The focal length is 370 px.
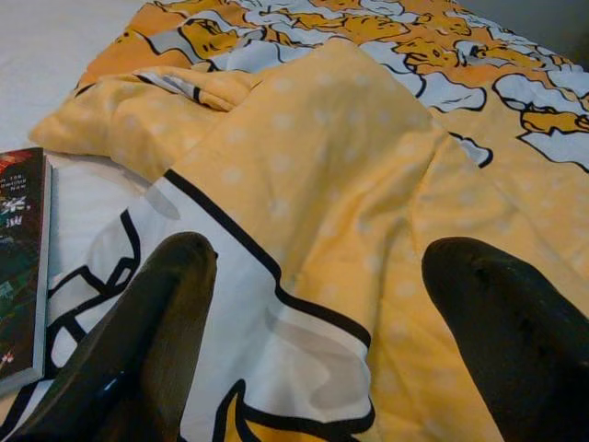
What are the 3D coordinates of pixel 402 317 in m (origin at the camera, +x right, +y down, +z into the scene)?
(0.060, 0.052, 0.200)

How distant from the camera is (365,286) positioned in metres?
0.193

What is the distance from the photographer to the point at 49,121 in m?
0.330

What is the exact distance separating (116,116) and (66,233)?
3.87 inches

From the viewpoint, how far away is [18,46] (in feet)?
1.674

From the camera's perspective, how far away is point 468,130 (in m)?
0.407

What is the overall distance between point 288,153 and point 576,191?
293mm

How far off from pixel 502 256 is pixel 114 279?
0.187m

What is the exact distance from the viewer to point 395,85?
26.8 cm

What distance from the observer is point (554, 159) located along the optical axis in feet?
1.243

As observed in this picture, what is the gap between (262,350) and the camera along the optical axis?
184 mm

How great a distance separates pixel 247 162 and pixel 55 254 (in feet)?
0.514

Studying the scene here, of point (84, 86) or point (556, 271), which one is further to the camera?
point (84, 86)

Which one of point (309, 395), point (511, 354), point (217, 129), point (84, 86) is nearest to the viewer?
point (511, 354)

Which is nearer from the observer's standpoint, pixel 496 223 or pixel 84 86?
pixel 496 223

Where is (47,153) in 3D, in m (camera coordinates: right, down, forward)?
(-0.220, -0.061, 0.334)

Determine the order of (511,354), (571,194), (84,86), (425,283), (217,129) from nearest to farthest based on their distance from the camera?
(511,354) → (425,283) → (217,129) → (571,194) → (84,86)

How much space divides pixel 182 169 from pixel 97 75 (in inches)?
12.40

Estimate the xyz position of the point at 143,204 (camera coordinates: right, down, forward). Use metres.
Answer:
(-0.083, -0.009, 0.209)

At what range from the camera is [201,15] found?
0.615 meters

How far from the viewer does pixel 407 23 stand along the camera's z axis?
2.541ft

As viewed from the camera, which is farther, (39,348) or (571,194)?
(571,194)
